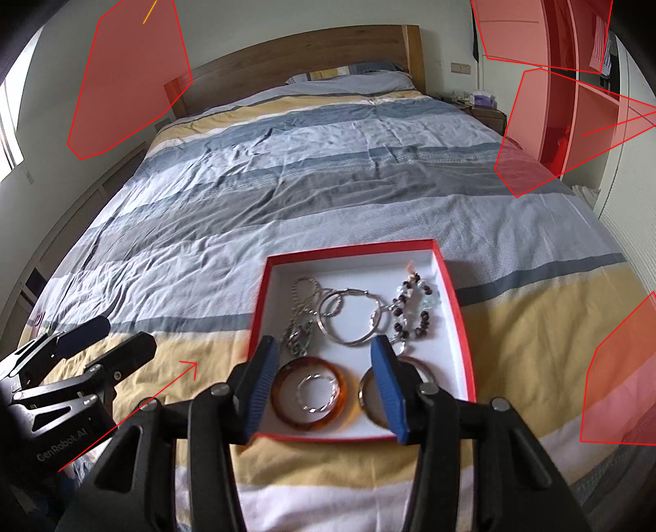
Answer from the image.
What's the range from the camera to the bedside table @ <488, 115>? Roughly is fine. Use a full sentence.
The bedside table @ <488, 115> lies at roughly 112 centimetres from the camera.
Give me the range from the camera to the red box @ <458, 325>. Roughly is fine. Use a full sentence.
In this image, the depth of the red box @ <458, 325> is roughly 21 centimetres.
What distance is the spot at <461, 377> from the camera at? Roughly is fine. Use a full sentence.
The distance from the camera to the spot at <461, 377> comes out to 20 centimetres.
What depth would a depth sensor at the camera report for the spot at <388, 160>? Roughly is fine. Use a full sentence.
The spot at <388, 160> lies at roughly 50 centimetres from the camera.
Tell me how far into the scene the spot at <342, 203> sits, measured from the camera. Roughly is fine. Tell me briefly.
The spot at <342, 203> sits 41 centimetres from the camera.
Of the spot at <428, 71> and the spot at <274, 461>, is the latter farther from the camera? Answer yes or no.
no
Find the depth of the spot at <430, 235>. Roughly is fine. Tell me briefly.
The depth of the spot at <430, 235> is 32 centimetres.
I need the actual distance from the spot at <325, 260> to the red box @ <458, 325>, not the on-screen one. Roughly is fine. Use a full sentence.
As the crow flies, the spot at <325, 260> to the red box @ <458, 325> is 17 centimetres.
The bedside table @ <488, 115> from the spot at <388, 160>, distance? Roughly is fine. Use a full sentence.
The bedside table @ <488, 115> and the spot at <388, 160> sit about 136 centimetres from each other.
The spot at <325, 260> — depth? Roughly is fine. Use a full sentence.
Seen from the camera, the spot at <325, 260> lies at a depth of 30 centimetres.
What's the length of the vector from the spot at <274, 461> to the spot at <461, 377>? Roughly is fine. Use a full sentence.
From the spot at <274, 461> to the spot at <461, 377> it is 19 centimetres.
